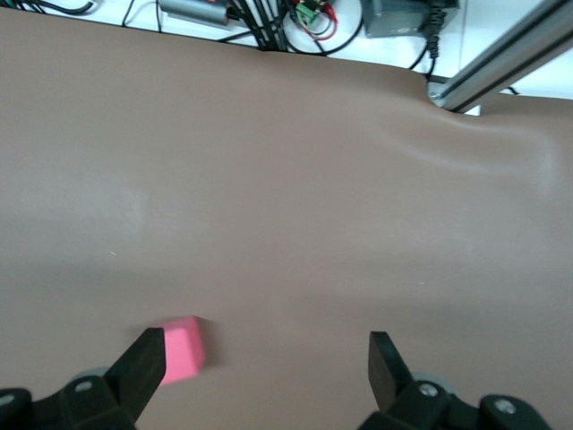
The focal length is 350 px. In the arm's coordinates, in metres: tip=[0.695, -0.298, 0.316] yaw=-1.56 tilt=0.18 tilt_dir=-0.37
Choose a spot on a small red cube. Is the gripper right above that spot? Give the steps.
Small red cube: at (183, 350)
Going straight down, the gripper lands at: (267, 282)
Gap right in the image ≈ -0.102 m
Gap up in the image ≈ -0.072 m
Image right, in the arm's axes = (cos(yaw), sin(yaw)) = (cos(-1.56), sin(-1.56)) = (0.011, -1.000)
Image up, in the arm's axes = (-sin(yaw), cos(yaw)) = (1.000, 0.011)
Move = gap right × image right + gap up × image up = -0.102 × (0.011, -1.000) + (-0.072) × (1.000, 0.011) = (-0.073, 0.101) m
New position = tip + move = (0.695, -0.298) + (-0.073, 0.101) = (0.622, -0.197) m
Distance to move = √((-0.073)² + 0.101²) = 0.125 m
Lined up (within 0.02 m)? 0.125 ≥ 0.02, so no
